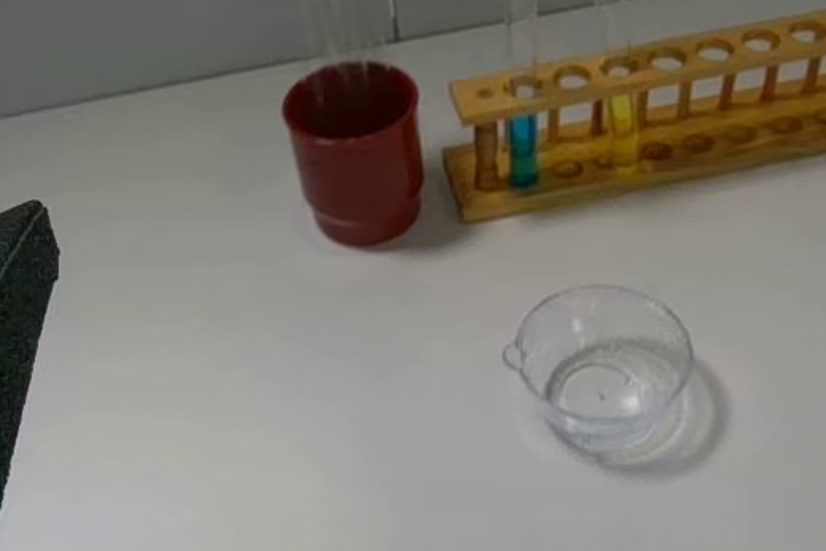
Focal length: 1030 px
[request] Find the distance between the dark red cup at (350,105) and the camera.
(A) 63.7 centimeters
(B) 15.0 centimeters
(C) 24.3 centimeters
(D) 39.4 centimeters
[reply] A
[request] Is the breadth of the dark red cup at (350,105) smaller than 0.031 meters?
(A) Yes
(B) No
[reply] B
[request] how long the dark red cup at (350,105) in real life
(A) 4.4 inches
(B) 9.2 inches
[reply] A
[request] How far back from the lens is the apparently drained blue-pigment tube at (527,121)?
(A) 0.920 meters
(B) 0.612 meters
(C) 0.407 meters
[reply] B
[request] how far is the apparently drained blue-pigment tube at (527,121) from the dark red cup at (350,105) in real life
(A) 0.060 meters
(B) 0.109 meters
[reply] B
